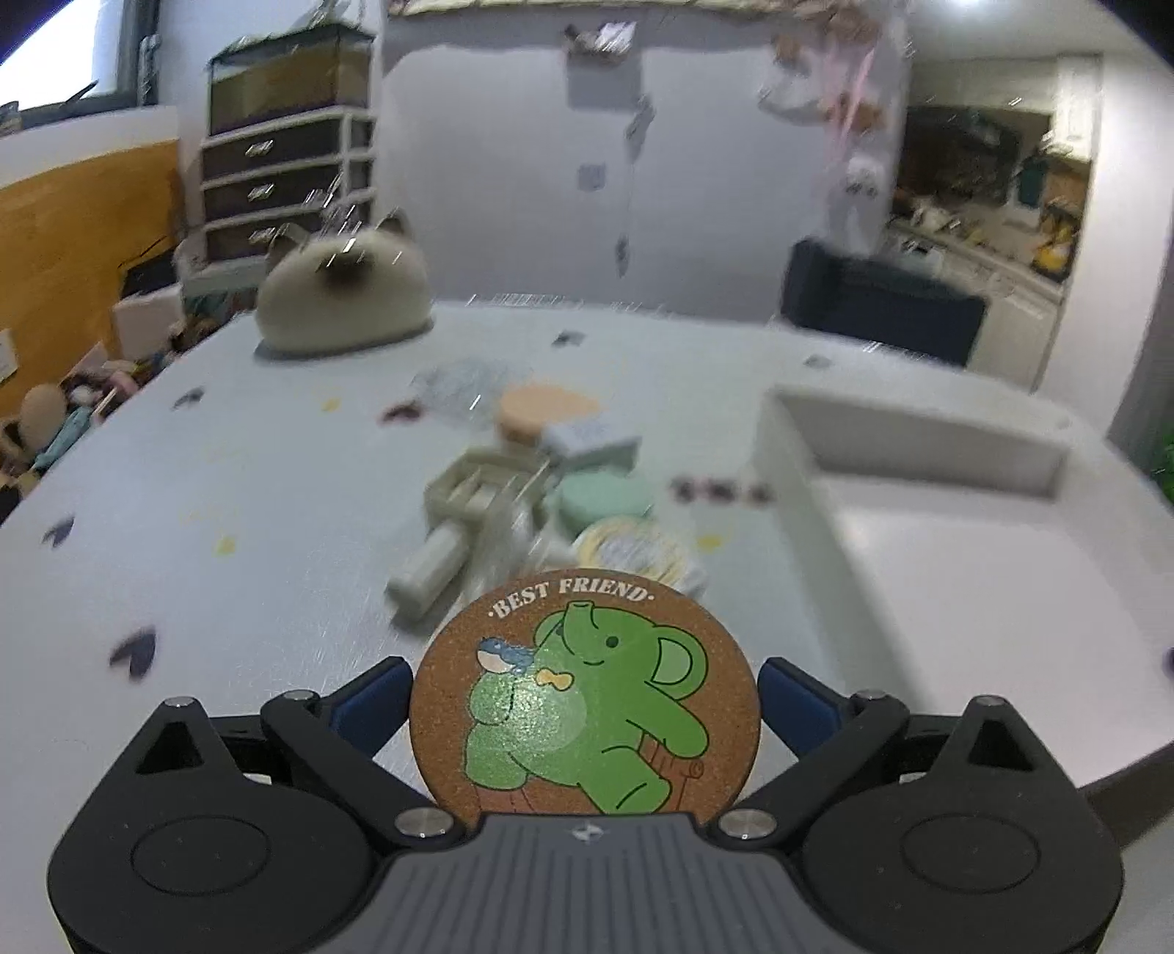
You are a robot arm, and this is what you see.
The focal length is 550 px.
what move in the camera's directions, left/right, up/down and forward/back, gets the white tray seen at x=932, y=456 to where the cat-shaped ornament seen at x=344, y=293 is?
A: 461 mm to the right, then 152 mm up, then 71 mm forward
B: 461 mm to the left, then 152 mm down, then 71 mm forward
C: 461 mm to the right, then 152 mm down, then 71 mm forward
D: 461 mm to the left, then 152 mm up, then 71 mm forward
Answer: D
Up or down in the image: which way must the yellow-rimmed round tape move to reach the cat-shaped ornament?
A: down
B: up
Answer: B
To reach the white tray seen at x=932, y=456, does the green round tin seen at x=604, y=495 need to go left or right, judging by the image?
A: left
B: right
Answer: B
